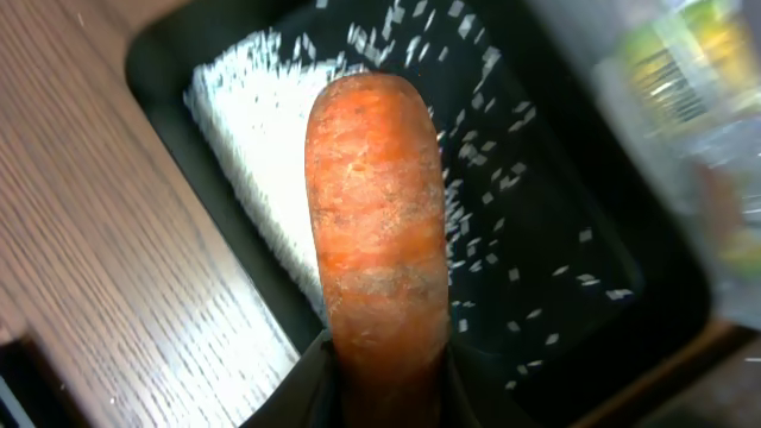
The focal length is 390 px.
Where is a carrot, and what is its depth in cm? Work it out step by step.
Position in the image: (379, 226)
Endpoints: (318, 256), (445, 247)
Size in the image = sqrt((445 - 318)^2 + (256 - 247)^2) = 127 px
True size: about 2.5 cm
Depth = focal length * true size / size in the image = 390 * 2.5 / 127 = 7.7 cm
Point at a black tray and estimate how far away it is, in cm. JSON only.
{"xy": [559, 226], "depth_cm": 22.2}
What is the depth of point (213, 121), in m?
0.22
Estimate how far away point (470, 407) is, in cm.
6.1
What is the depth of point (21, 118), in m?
0.22
